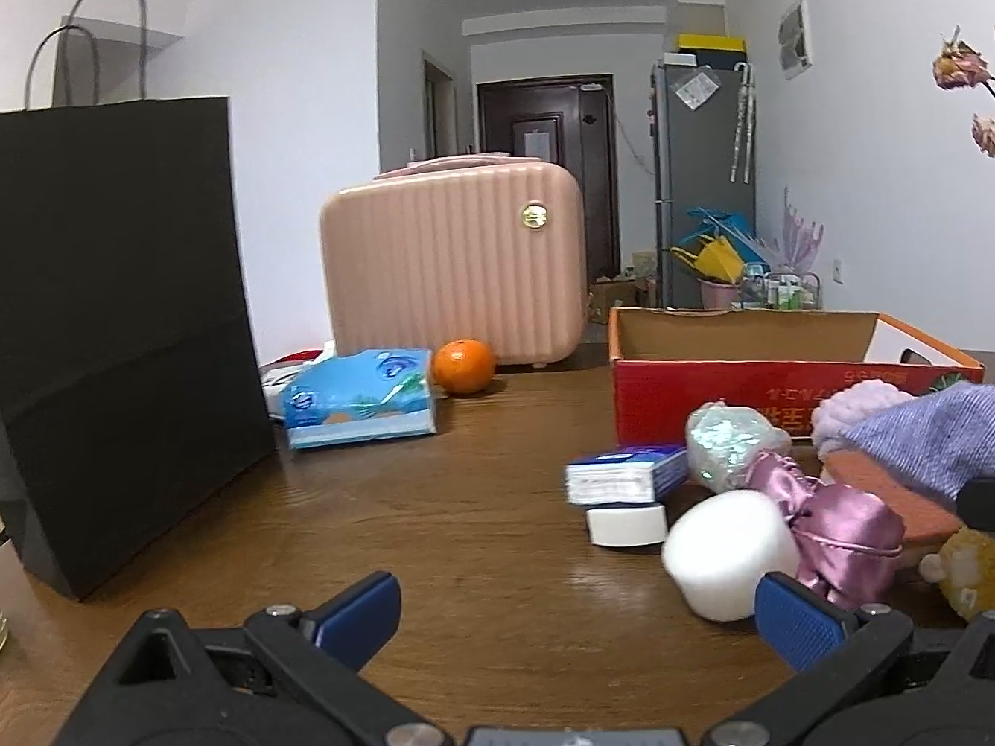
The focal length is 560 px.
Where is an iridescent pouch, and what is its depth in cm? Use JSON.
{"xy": [724, 440], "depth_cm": 33.1}
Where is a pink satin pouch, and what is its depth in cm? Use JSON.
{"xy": [843, 531], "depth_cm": 23.3}
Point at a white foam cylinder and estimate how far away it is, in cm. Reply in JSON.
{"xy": [733, 552], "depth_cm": 23.1}
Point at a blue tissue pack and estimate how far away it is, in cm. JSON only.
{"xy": [360, 397], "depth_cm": 44.2}
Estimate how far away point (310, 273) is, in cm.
264.5
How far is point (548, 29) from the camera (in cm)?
375.9
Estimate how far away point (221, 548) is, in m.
0.313
